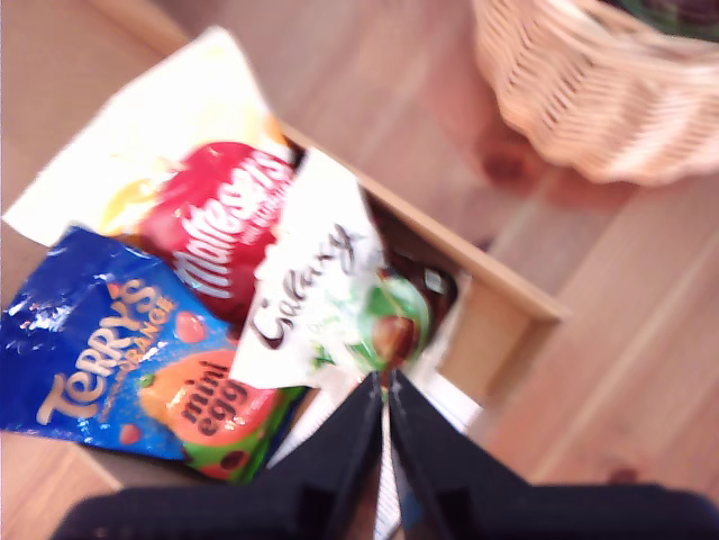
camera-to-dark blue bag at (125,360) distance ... 26.1 cm.
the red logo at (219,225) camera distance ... 25.5 cm.
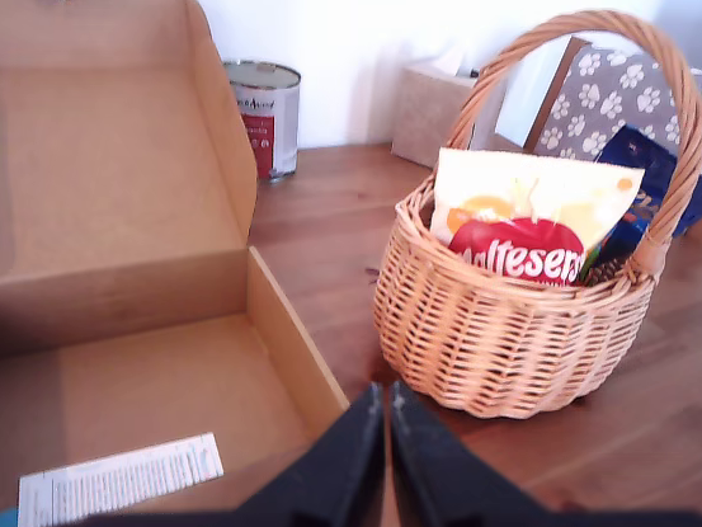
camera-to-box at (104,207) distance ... 43.0 cm.
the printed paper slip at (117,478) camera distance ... 33.3 cm.
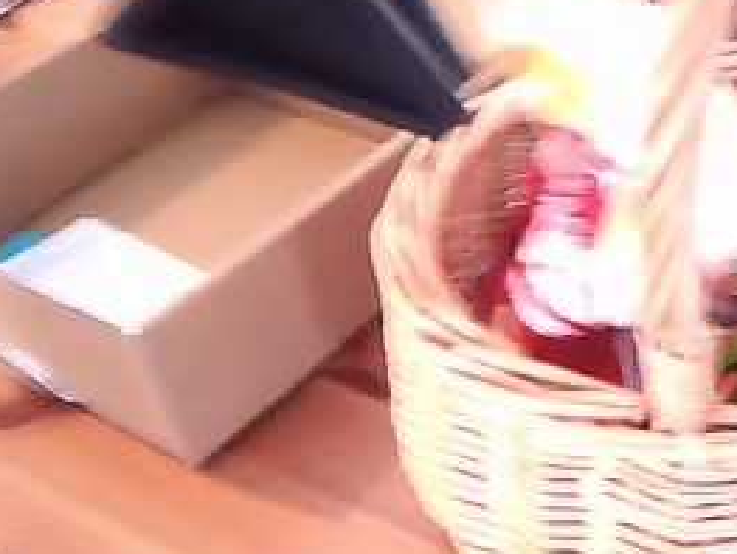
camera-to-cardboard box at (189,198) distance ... 62.4 cm.
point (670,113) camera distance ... 23.6 cm.
